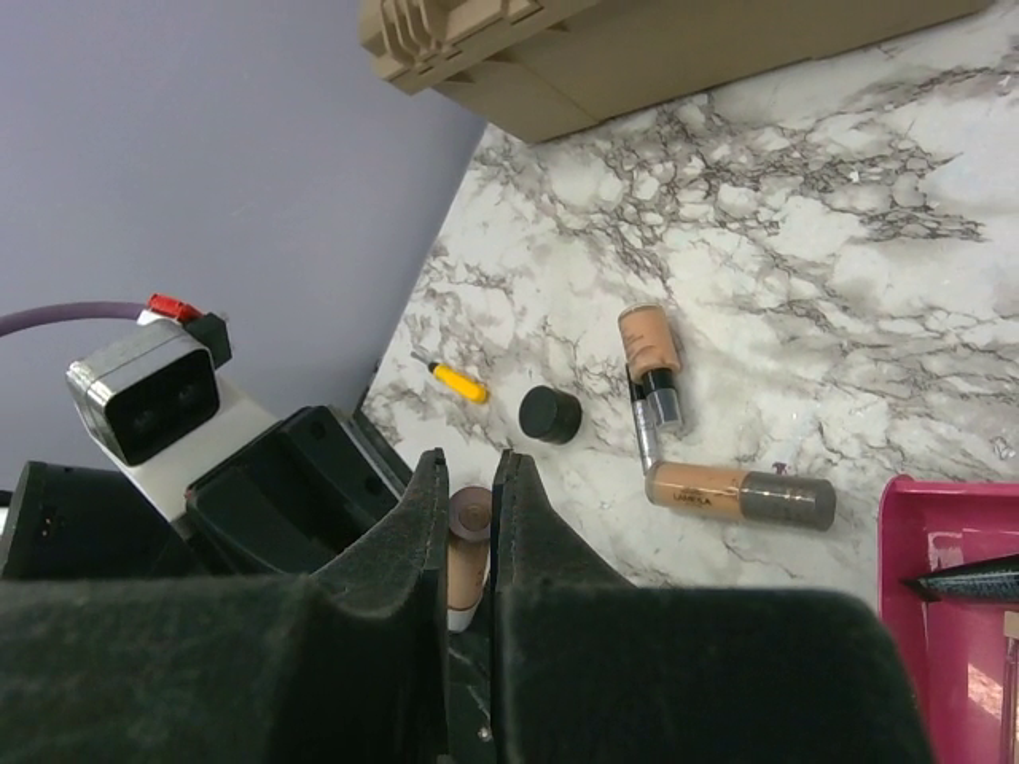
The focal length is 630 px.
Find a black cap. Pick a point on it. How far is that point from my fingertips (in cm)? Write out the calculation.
Where the fingertips would meet: at (489, 468), depth: about 14.9 cm
Black cap: at (550, 413), depth: about 51.2 cm
Forward = object depth - fingertip depth = 51.2 - 14.9 = 36.3 cm
Right of the fingertips: about 3.5 cm
Down from the fingertips: about 0.2 cm
Distance = sqrt(forward^2 + right^2 + down^2) = sqrt(36.3^2 + 3.5^2 + 0.2^2) = 36.5 cm
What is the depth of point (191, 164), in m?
0.647
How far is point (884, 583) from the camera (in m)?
0.248
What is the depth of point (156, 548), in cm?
28.4
